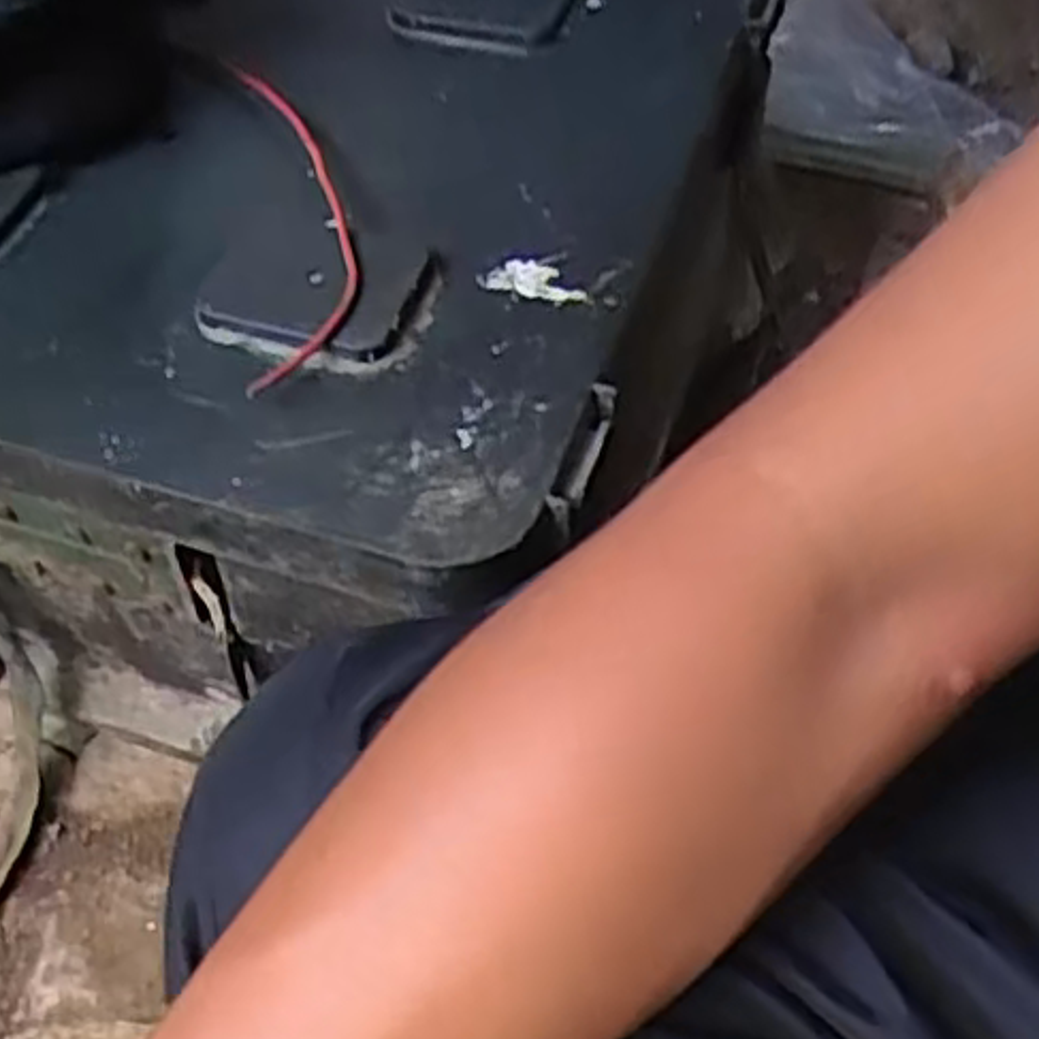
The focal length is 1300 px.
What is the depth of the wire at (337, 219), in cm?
45.5
